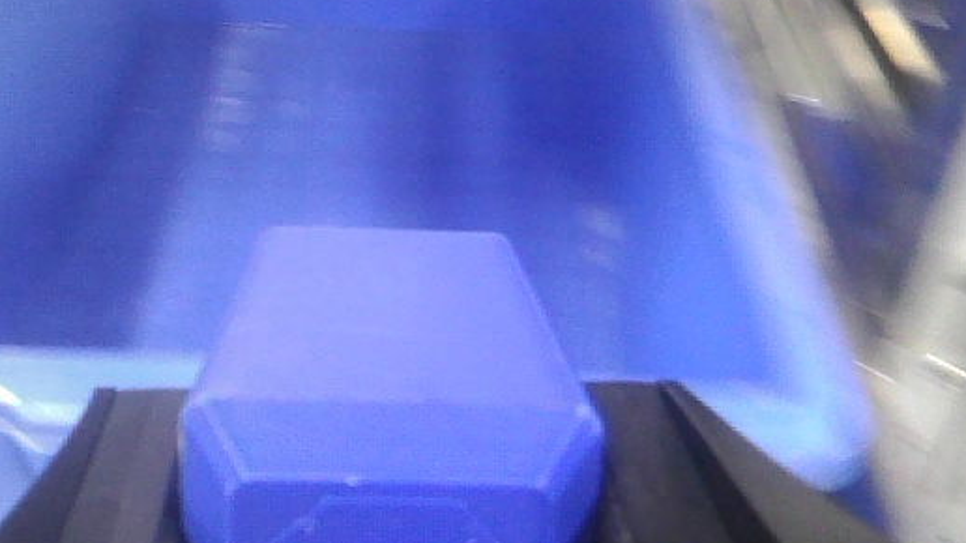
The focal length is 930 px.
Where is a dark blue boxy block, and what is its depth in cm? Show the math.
Location: (394, 437)
Endpoints: (184, 452), (601, 452)
Apparent size = 601 − 184 = 417 px
True size ≈ 3.8 cm
Depth = focal length × true size / apparent size = 930 × 3.8 / 417 = 8.5 cm
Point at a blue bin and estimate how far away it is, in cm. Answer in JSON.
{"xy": [231, 19], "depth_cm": 67.0}
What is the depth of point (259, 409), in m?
0.08
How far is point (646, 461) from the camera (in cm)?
9.3
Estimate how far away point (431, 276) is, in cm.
11.0
